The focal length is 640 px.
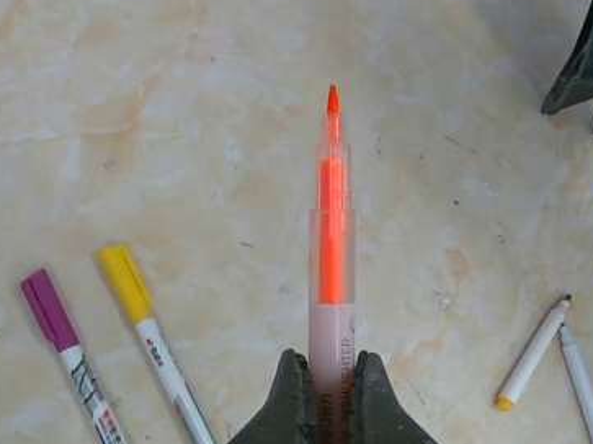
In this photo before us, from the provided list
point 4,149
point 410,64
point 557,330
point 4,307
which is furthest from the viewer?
point 410,64

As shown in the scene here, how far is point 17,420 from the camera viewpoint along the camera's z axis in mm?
297

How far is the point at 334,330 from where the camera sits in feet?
0.418

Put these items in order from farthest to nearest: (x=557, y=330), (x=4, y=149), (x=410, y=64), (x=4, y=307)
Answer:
(x=410, y=64), (x=557, y=330), (x=4, y=149), (x=4, y=307)

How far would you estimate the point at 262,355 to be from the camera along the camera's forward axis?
1.091 feet

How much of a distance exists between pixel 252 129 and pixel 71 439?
189 millimetres

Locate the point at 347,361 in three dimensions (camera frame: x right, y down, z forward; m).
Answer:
(0.010, 0.028, 0.127)

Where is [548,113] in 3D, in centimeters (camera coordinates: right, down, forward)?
(16.6, -7.1, 41.9)

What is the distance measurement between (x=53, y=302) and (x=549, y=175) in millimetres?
307

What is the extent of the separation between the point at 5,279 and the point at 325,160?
23.7 cm

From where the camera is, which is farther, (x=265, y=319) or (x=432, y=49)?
(x=432, y=49)

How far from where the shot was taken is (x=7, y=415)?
296mm

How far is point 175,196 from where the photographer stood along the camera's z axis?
0.348 metres

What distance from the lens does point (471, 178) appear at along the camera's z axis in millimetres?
396

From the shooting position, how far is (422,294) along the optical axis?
0.365m

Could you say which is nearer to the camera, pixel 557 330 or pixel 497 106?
pixel 557 330

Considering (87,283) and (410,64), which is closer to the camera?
(87,283)

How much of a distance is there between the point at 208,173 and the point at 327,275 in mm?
236

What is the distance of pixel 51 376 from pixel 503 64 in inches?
13.20

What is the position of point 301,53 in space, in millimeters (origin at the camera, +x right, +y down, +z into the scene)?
(4, -100, 393)

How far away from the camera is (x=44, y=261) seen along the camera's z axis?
1.056 ft

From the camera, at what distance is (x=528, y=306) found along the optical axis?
0.379 meters

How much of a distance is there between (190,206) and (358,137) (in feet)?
0.358
